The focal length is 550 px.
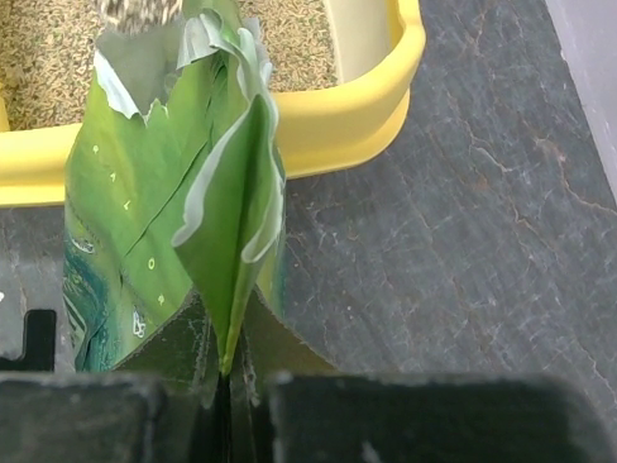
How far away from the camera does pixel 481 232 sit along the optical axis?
507 mm

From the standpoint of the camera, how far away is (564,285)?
525mm

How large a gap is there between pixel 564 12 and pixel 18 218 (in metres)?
0.55

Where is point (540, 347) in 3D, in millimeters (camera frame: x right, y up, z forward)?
(198, -99, 506)

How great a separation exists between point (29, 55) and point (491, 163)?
0.41 m

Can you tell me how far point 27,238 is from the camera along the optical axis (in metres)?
0.38

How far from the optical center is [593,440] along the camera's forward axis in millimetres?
35

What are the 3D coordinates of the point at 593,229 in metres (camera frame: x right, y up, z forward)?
(0.262, 0.003, 0.547)

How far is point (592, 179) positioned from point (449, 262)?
0.18 metres

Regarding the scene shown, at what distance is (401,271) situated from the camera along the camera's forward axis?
0.47 m

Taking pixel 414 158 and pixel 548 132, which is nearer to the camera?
pixel 414 158

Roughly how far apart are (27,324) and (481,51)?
18.55 inches

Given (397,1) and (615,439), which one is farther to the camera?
(615,439)

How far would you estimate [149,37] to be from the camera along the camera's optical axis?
19.2cm

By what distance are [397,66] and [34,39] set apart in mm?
282

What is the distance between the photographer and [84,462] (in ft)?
0.10

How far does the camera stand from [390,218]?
481 mm

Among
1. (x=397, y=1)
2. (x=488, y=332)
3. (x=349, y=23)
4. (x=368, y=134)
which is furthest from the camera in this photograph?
(x=488, y=332)

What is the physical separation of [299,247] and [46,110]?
225mm

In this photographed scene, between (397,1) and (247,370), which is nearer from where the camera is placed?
(247,370)

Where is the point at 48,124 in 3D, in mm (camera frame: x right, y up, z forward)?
(-196, 81, 386)

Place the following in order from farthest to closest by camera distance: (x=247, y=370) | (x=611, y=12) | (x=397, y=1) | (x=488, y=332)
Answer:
(x=611, y=12) → (x=488, y=332) → (x=397, y=1) → (x=247, y=370)

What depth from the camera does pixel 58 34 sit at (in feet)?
1.30
